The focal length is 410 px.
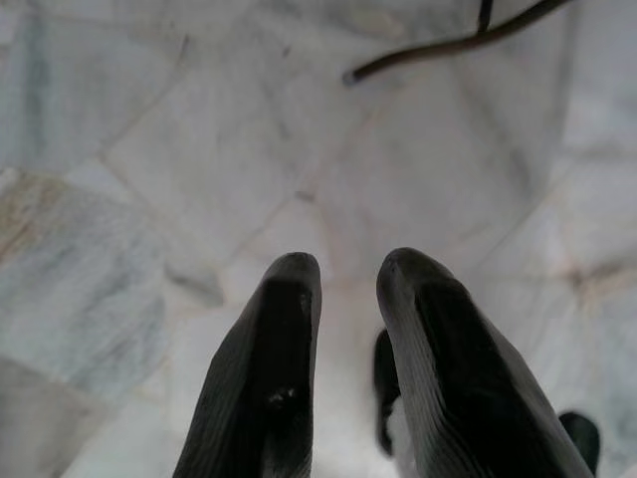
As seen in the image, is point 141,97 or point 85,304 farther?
point 141,97

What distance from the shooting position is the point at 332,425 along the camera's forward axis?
2.138ft

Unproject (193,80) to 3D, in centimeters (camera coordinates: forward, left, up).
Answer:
(82.9, 26.0, 32.8)

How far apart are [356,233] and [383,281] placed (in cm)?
61.3

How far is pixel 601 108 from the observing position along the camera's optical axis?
790 mm

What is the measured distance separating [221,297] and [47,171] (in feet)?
1.517

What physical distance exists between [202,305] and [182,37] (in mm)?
559

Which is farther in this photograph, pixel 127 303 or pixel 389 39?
pixel 389 39

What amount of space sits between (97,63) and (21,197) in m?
0.317

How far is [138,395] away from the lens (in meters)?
0.698

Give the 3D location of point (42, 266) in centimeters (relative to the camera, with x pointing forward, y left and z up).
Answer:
(77.2, 53.0, -4.9)

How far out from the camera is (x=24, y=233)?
0.795 m

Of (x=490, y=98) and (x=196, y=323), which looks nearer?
(x=196, y=323)

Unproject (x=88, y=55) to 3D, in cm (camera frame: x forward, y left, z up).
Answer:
(85.1, 48.9, 39.1)

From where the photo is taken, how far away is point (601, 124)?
77.7 cm

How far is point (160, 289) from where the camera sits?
0.725m

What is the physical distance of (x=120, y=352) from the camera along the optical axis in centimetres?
71.3

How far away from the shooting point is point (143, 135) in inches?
32.18

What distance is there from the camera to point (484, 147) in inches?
30.45

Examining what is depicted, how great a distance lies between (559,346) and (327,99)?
0.601 m

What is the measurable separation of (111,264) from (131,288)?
6.4 cm
